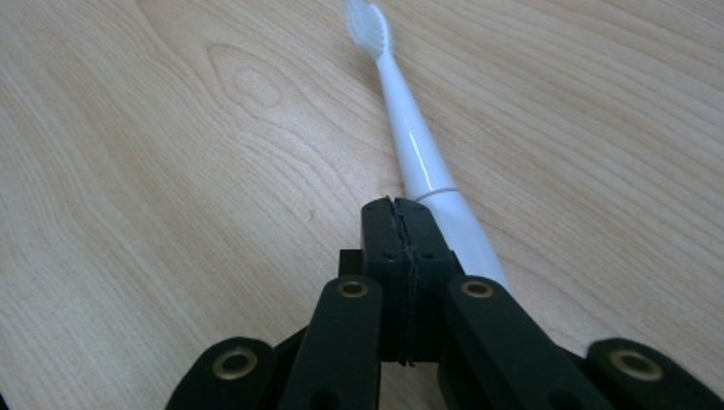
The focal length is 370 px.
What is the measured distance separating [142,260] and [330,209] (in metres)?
0.068

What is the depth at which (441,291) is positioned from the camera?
0.250ft

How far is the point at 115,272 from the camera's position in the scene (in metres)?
0.128

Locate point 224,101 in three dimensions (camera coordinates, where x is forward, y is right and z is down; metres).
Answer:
(0.148, -0.055, -0.041)

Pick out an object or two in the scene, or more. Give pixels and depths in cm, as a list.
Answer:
- toothbrush (410,139): 12.4 cm

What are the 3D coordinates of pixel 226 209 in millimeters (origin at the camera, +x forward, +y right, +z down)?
(132, -48, 2)

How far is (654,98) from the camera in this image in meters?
0.131

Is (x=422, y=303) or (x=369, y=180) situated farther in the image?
(x=369, y=180)

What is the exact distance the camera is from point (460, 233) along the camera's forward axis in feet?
0.307

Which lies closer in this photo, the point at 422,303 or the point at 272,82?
the point at 422,303

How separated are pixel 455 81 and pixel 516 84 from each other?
23mm

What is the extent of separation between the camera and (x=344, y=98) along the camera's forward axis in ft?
0.470

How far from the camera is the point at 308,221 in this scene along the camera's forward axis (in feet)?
0.421

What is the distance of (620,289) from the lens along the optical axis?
112mm

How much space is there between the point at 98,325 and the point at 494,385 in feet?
0.420

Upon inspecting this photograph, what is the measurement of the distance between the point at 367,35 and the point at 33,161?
0.466 feet

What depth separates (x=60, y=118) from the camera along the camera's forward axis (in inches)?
6.01

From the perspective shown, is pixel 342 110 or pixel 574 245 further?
pixel 342 110
